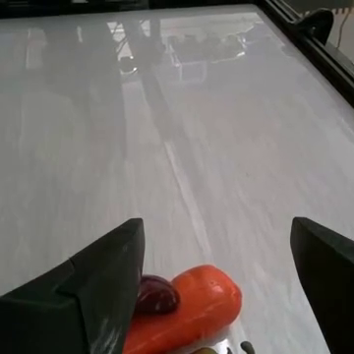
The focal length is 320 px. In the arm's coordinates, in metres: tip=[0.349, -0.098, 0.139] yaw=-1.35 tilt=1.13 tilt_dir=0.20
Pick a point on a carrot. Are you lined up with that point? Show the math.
Carrot: at (190, 301)
Spot straight below the gripper: (197, 345)
Gap right in the image: about -0.006 m
Gap up in the image: about 0.020 m
Image right, in the arm's axes = (cos(yaw), sin(yaw)) = (cos(-1.35), sin(-1.35)) = (0.219, -0.976)
Image up, in the arm's axes = (-sin(yaw), cos(yaw)) = (0.976, 0.219)
Move = gap right * image right + gap up * image up = -0.006 * (0.219, -0.976) + 0.020 * (0.976, 0.219) = (0.018, 0.010) m
New position = tip + move = (0.349, -0.098) + (0.018, 0.010) = (0.367, -0.088) m
Length of the move = sqrt(0.018^2 + 0.010^2) = 0.021 m
Lined up (within 0.02 m)? 0.021 >= 0.02, so no
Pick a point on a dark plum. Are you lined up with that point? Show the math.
Dark plum: at (156, 293)
Spot straight below the gripper: (197, 345)
Gap right in the image: about -0.026 m
Gap up in the image: about 0.018 m
Image right, in the arm's axes = (cos(yaw), sin(yaw)) = (cos(-1.35), sin(-1.35)) = (0.219, -0.976)
Image up, in the arm's axes = (-sin(yaw), cos(yaw)) = (0.976, 0.219)
Move = gap right * image right + gap up * image up = -0.026 * (0.219, -0.976) + 0.018 * (0.976, 0.219) = (0.012, 0.029) m
New position = tip + move = (0.349, -0.098) + (0.012, 0.029) = (0.361, -0.069) m
Length of the move = sqrt(0.012^2 + 0.029^2) = 0.031 m
Lined up (within 0.02 m)? 0.031 >= 0.02, so no
